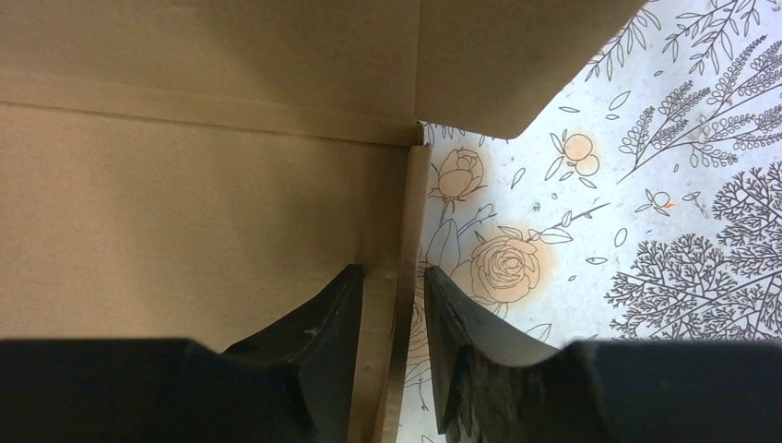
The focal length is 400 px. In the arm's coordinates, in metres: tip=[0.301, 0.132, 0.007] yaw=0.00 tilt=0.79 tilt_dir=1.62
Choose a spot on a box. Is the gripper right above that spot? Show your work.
Box: at (213, 174)
Going straight down, the gripper lands at: (392, 275)
Error right in the image ~ -0.069 m
Error up in the image ~ 0.038 m
Image right, in the arm's axes = (cos(yaw), sin(yaw)) = (cos(0.00), sin(0.00)) = (1.000, 0.000)
Image up, in the arm's axes = (-sin(yaw), cos(yaw)) = (0.000, 1.000)
Move = error right * image right + error up * image up = -0.069 * (1.000, 0.000) + 0.038 * (0.000, 1.000) = (-0.069, 0.038) m
New position = tip + move = (0.301, 0.132) + (-0.069, 0.038) = (0.232, 0.170) m
Distance to move = sqrt((-0.069)**2 + 0.038**2) = 0.079 m
Lined up (within 0.02 m)? 0.079 >= 0.02, so no
